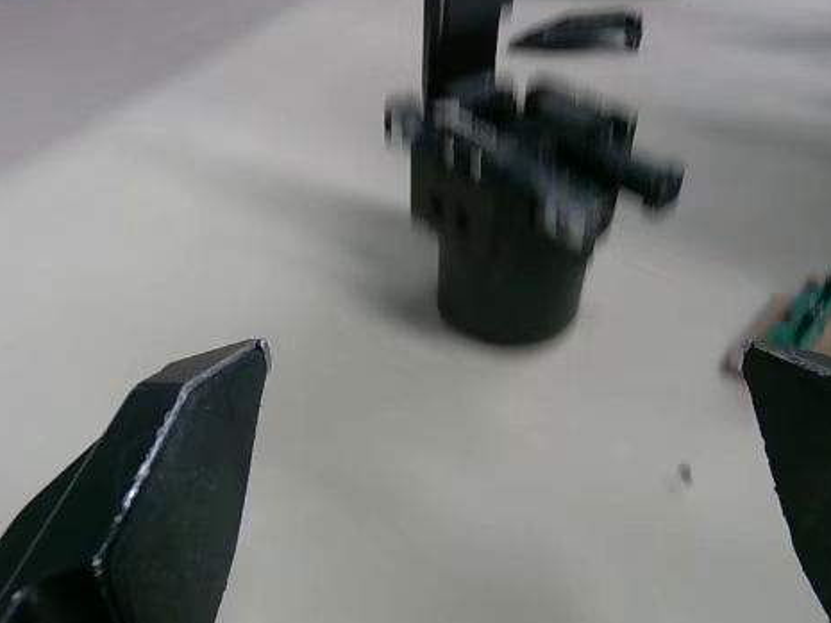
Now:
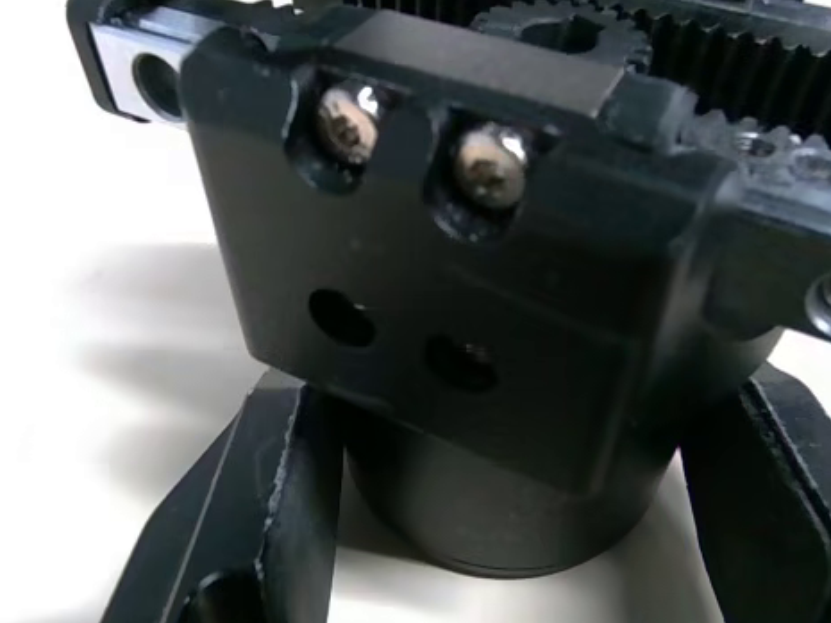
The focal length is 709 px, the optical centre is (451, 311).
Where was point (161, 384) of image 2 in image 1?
[396, 236]
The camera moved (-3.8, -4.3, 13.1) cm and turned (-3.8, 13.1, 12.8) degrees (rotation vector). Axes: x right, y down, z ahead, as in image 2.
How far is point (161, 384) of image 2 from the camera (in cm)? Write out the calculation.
In image 1: (396, 236)
Lens distortion: small
Corrected for the turn = (396, 236) rotated by (3.8, -13.1, -12.8) degrees = (205, 217)
Disparity in y = 217 − 384 = -167 px
Pixels from centre = 217 − 311 = -94 px
Depth = (focal length × move down − pixels from centre × move ahead) / disparity = (709 × (-4.3) − (-94) × 13.1) / (-167) = (-3048.7 − (-1231.4)) / (-167) = -1817.3 / (-167) = 10.9 cm
